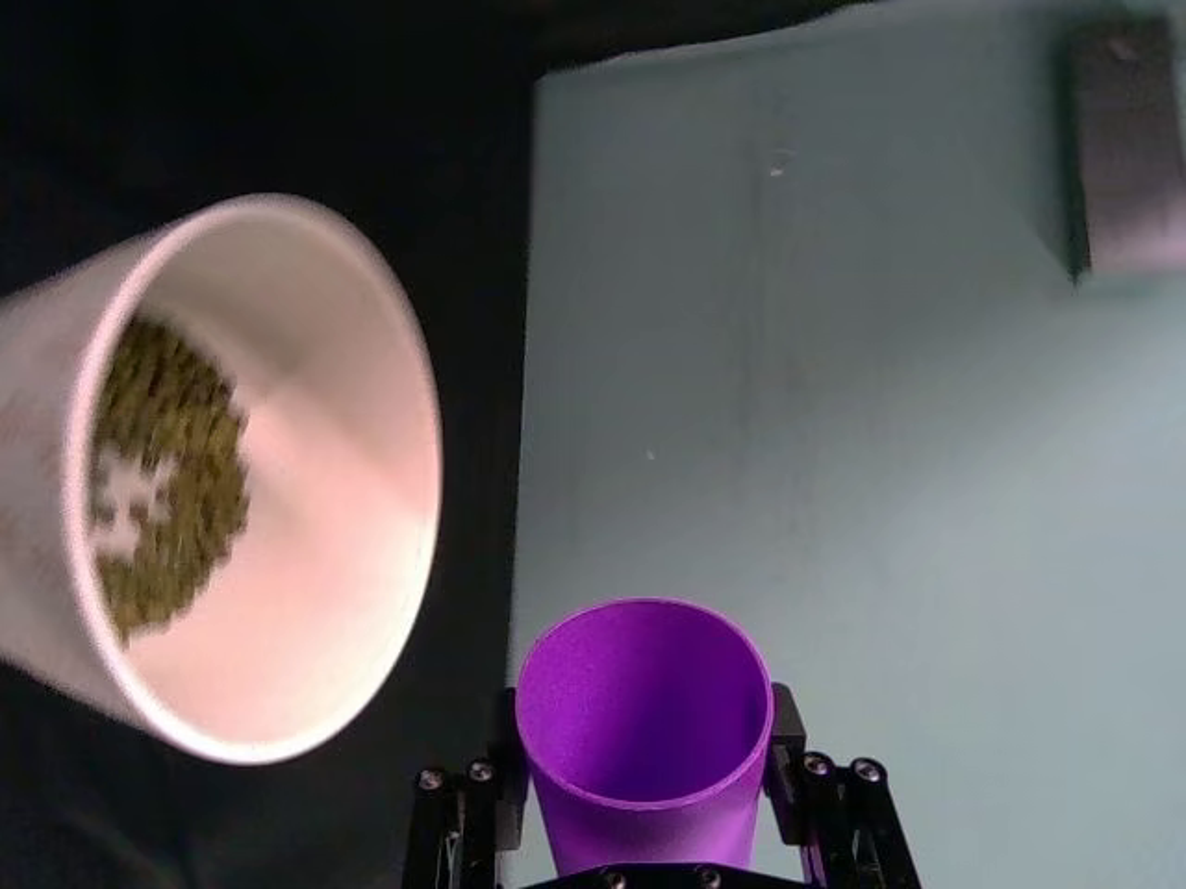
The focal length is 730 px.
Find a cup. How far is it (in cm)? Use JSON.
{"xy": [269, 282], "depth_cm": 19.8}
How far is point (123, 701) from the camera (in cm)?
13.5
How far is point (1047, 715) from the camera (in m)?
0.673
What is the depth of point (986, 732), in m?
0.684
